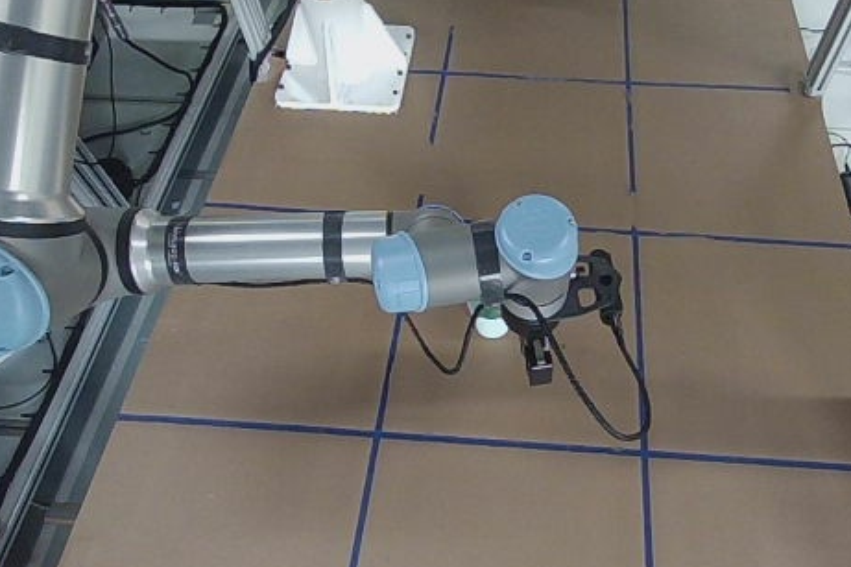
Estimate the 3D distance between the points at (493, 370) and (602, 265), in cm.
38.1
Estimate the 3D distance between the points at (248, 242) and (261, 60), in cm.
84.1
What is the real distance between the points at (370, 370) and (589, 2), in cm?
103.7
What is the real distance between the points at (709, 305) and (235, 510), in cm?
79.9
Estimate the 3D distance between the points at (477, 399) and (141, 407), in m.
0.516
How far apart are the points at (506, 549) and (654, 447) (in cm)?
26.0
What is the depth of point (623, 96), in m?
1.447
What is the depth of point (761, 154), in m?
1.350
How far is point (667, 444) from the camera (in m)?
1.016
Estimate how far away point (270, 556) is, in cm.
92.5
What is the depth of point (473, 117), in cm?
140.3
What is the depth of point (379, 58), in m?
1.427
